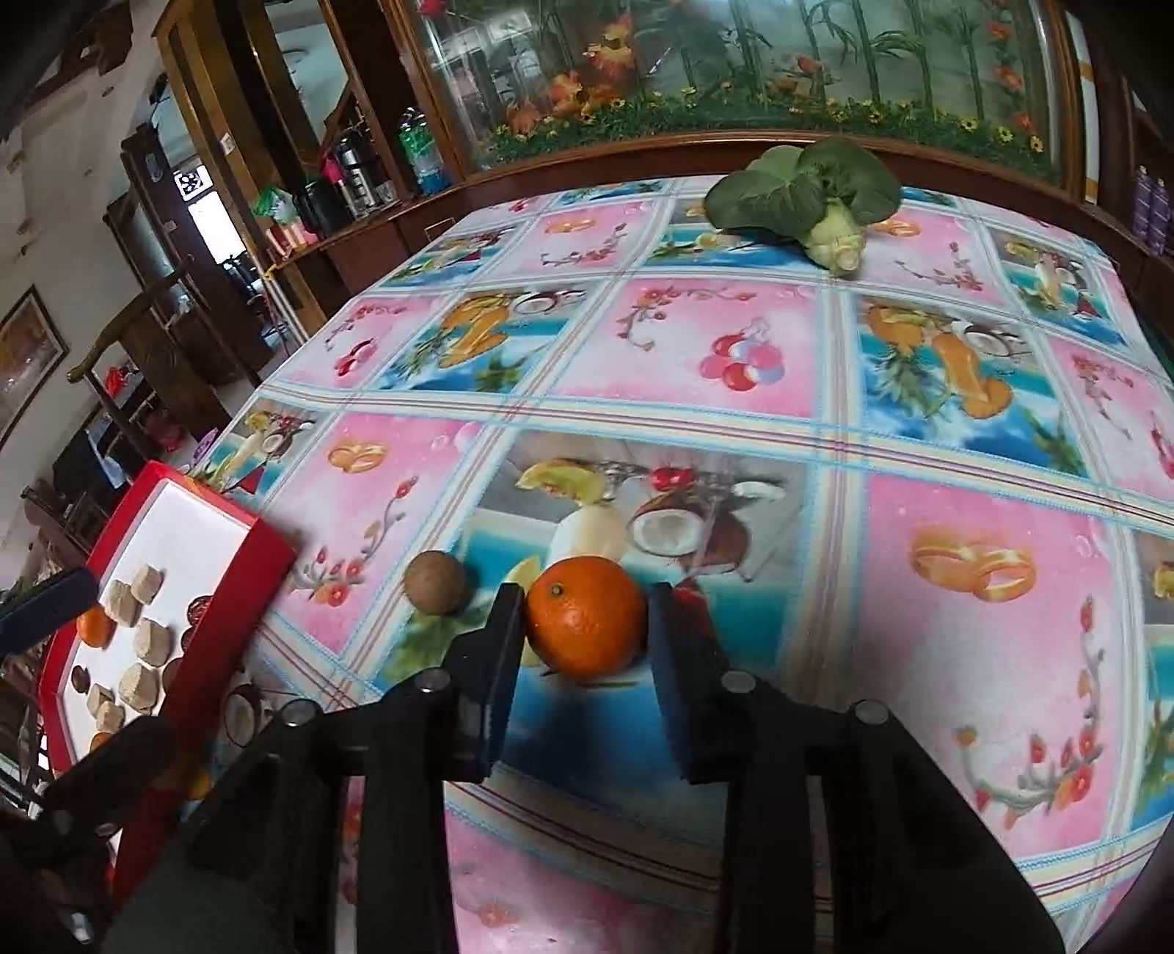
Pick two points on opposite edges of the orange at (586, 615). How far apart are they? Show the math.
Real size ≈ 3.3 cm
Edges: (586, 555), (586, 679)
Size in pixels = 679 − 555 = 124 px
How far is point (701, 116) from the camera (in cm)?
82.9
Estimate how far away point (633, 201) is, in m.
0.370
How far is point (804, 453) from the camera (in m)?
0.154
